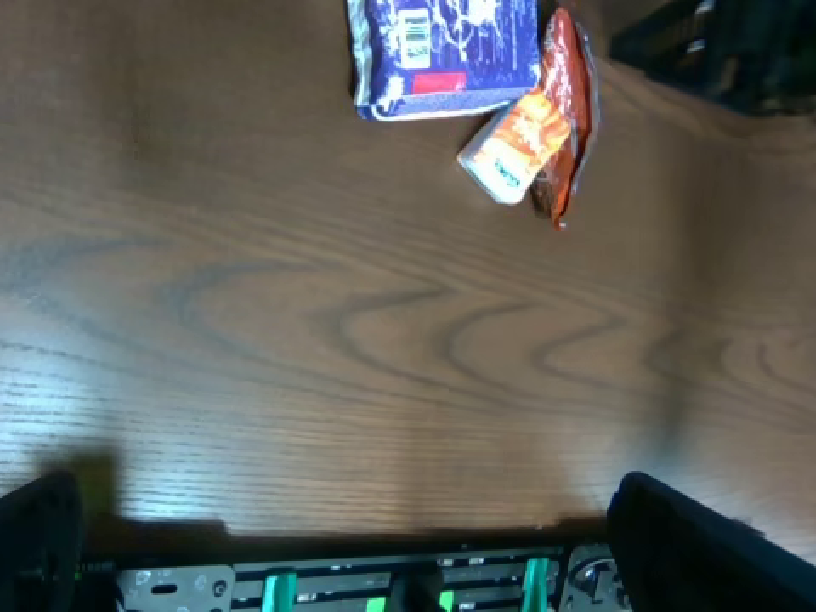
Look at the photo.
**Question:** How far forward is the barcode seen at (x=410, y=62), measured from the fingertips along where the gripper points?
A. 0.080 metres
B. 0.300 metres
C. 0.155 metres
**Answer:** B.

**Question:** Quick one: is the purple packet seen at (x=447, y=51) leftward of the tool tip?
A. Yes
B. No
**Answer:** B.

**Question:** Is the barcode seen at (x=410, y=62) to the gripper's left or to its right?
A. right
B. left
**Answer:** A.

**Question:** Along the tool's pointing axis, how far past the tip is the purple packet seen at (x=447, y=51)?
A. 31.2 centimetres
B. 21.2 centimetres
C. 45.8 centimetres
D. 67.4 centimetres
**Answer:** A.

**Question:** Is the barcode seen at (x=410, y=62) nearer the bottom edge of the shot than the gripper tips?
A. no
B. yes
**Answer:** A.

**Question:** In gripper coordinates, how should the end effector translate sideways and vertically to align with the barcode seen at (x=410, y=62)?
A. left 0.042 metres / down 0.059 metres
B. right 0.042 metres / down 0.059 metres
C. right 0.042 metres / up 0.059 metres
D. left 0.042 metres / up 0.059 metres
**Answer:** C.

